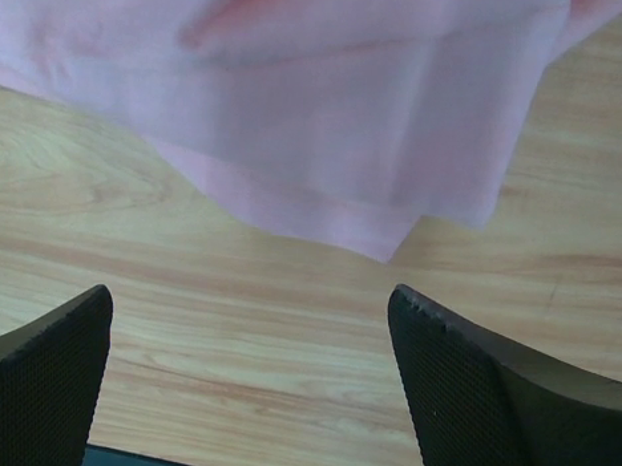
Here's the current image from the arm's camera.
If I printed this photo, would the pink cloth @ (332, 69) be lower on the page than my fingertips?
no

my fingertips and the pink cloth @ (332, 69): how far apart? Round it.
7 centimeters

